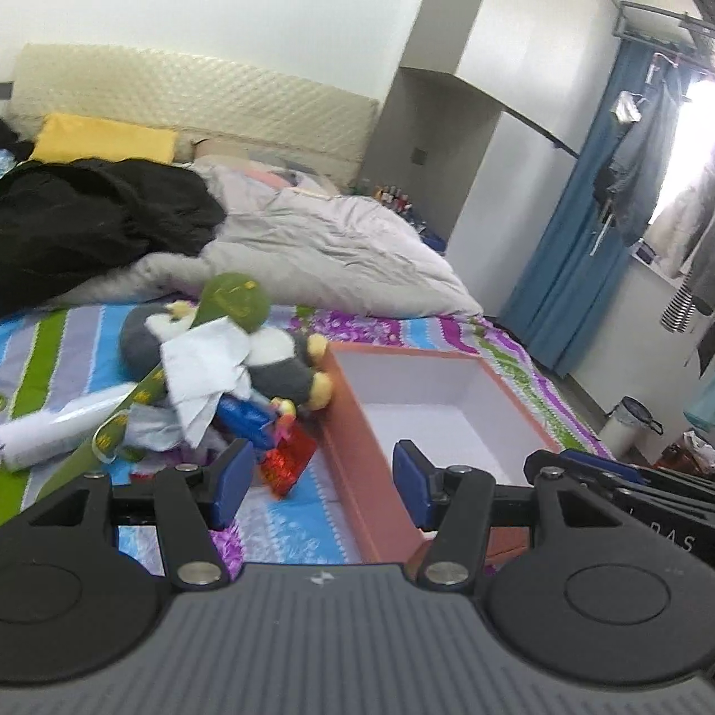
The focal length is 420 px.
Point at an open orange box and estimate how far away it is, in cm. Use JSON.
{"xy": [365, 448], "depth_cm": 48.6}
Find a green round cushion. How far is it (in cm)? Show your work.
Pixel: (236, 300)
Edges: (200, 298), (269, 306)
Size in the image = √((269 - 200)² + (306 - 298)²) = 69 px
Actual size ≈ 10.2 cm
Distance = focal length × actual size / size in the image = 420 × 10.2 / 69 = 62.1 cm
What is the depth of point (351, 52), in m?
1.757
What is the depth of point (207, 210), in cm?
100.9
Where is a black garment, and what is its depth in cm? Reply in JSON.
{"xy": [74, 224], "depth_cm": 59.7}
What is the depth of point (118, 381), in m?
0.568
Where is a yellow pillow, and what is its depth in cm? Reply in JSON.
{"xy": [102, 137], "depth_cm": 142.3}
